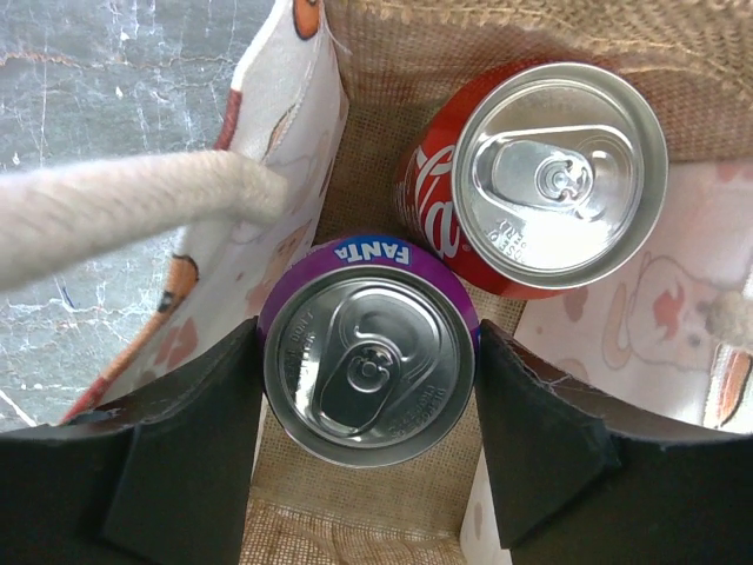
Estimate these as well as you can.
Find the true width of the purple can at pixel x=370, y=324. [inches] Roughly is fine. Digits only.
2
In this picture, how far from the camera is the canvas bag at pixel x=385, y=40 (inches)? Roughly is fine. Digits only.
5
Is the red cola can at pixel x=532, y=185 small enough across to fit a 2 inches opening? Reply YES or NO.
NO
